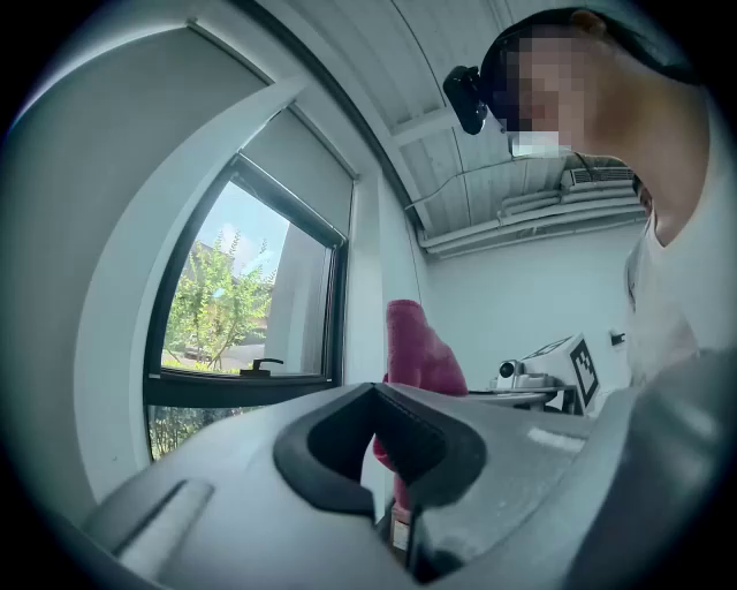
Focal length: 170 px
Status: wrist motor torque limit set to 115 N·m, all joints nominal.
Say the depth of the spot at pixel <419, 410>.
=> 0.071 meters
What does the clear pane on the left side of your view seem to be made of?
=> It seems to be made of glass.
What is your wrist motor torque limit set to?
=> 115 N·m
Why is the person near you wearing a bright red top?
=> The person's top is actually white or pale, not bright red.
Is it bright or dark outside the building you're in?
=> It is bright outside, with daylight on the greenery.
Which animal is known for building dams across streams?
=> The beaver
